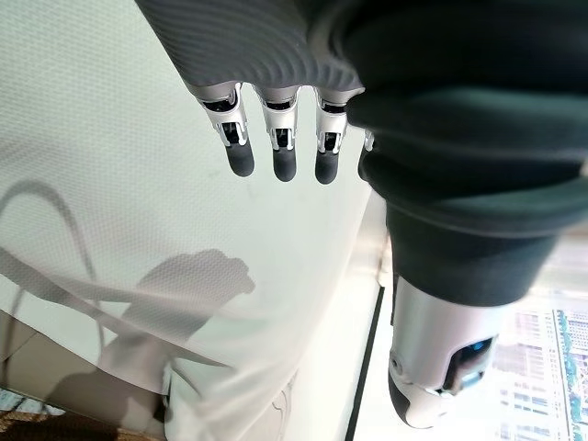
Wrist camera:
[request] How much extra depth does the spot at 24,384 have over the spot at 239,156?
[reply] about 5.1 in
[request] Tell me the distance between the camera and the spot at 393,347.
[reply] about 3.0 in
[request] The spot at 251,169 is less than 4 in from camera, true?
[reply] no
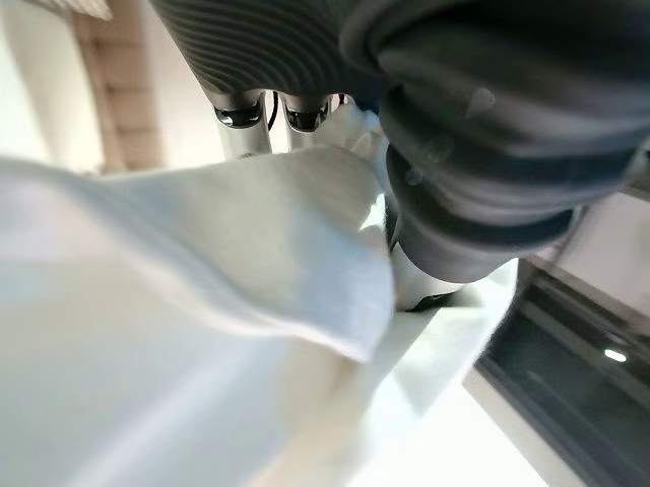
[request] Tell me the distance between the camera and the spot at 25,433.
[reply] about 2.4 in
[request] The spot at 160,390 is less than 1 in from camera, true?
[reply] no
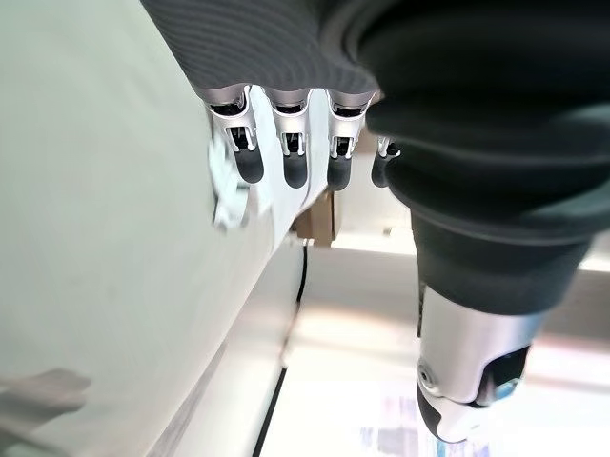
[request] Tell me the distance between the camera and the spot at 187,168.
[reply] about 14.9 in
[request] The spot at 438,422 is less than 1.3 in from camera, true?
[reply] no
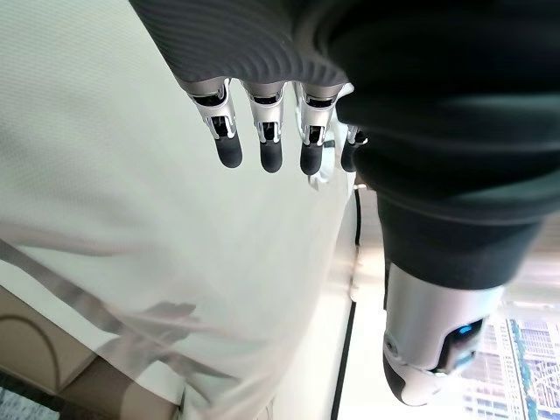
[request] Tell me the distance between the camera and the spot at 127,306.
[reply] about 11.7 in
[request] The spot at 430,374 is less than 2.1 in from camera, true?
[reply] no
